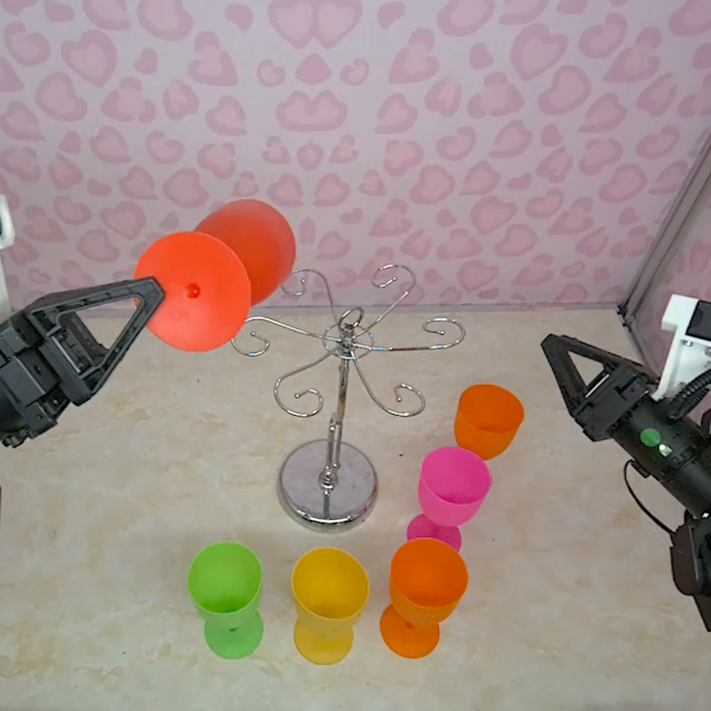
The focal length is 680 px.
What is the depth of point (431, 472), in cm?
84.0
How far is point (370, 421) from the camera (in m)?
1.073
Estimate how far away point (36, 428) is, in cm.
39.8
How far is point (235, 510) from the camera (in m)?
0.982
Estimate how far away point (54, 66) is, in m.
0.928
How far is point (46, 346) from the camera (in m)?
0.428
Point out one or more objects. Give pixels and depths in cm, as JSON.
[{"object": "pink wine glass", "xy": [453, 484], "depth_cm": 87.6}]
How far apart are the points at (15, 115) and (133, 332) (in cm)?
70.3
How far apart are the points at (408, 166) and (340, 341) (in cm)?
42.7
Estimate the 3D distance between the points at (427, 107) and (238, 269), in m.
0.699
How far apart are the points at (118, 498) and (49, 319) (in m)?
0.631
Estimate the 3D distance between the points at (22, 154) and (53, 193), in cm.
7.4
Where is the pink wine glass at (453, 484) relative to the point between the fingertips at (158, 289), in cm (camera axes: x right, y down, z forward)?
30.5, 20.0, 44.8
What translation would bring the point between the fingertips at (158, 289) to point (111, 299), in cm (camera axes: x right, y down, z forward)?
-2.8, 0.7, -0.7
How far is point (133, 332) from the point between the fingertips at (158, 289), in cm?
3.2
